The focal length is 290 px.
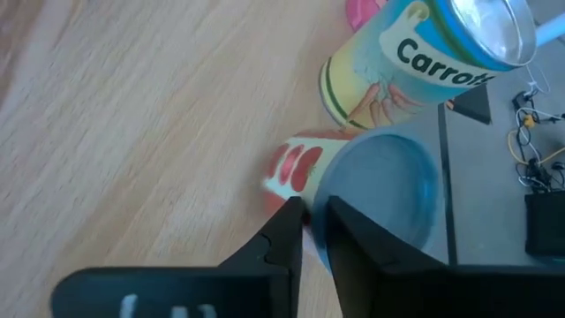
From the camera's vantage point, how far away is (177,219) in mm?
133

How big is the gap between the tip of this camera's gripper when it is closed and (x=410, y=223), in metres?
0.05

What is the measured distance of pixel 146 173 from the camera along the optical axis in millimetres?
132

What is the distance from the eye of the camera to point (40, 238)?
110 mm

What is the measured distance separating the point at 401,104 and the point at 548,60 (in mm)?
3436

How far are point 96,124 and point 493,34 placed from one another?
0.580ft

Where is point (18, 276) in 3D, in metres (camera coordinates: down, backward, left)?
(0.042, -0.105, 0.098)

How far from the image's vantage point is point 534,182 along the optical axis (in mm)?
2005

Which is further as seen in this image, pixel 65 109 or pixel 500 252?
pixel 500 252

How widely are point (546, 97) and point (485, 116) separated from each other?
0.94 metres

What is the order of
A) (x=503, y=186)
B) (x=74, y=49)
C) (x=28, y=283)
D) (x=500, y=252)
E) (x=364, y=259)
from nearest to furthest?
(x=364, y=259) < (x=28, y=283) < (x=74, y=49) < (x=500, y=252) < (x=503, y=186)

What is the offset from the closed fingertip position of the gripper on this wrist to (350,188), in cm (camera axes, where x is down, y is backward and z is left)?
(-0.7, -1.2, -1.6)

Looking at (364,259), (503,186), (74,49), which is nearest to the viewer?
(364,259)

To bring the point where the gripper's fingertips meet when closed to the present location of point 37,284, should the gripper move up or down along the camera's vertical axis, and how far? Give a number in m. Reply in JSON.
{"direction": "down", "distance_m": 0.027}

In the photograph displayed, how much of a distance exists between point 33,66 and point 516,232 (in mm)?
2312

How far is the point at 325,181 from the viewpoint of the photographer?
0.10m

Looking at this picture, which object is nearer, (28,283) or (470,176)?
(28,283)

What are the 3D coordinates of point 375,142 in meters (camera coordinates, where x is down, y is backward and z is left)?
(-0.008, -0.126, -0.039)

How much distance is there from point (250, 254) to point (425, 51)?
12.4cm

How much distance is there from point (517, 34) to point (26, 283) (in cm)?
22.6

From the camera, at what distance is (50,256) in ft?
0.36

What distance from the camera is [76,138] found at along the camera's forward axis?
12.3cm

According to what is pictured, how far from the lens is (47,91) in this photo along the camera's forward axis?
0.403ft

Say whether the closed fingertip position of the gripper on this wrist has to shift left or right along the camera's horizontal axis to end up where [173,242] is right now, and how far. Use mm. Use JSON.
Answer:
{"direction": "left", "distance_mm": 62}

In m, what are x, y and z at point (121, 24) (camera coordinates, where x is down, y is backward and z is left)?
(-0.068, -0.142, 0.082)

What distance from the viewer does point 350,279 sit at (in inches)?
2.97

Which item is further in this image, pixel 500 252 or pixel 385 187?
pixel 500 252
